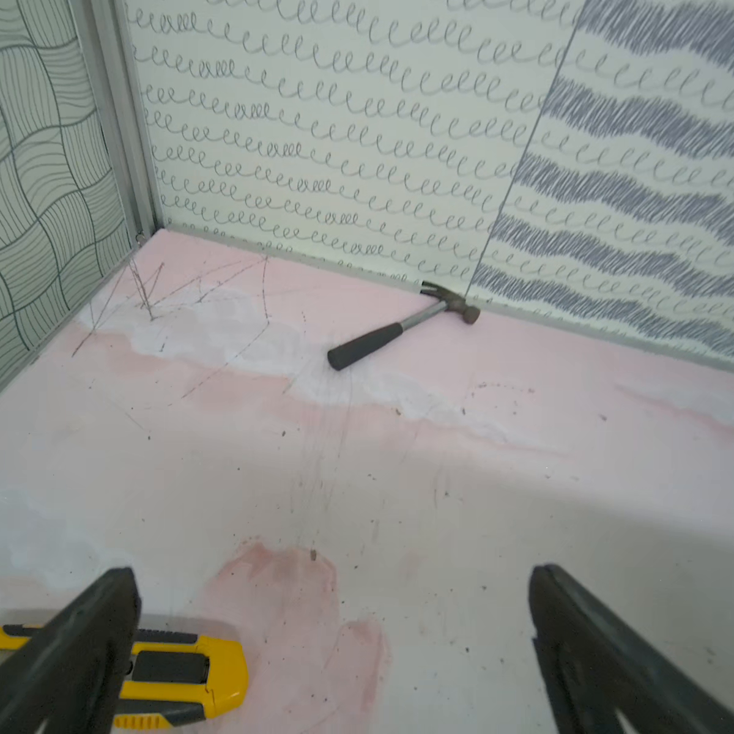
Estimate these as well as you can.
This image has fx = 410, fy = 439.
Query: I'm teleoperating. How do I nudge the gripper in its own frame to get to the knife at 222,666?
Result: Left 0.055 meters, then down 0.130 meters, then forward 0.055 meters.
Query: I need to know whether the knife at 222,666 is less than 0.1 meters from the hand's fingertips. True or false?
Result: False.
